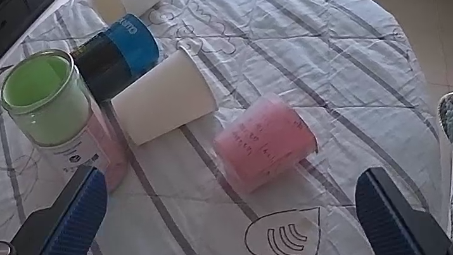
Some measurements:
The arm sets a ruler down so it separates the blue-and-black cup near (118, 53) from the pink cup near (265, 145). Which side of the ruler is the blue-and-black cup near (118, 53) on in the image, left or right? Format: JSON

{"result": "left"}

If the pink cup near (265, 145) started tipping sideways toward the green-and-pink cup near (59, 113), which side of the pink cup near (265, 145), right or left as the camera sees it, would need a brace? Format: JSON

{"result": "left"}

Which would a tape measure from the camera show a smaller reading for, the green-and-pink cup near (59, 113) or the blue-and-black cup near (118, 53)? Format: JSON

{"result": "the green-and-pink cup"}

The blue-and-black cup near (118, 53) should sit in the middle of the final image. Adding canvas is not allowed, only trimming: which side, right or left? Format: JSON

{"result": "right"}

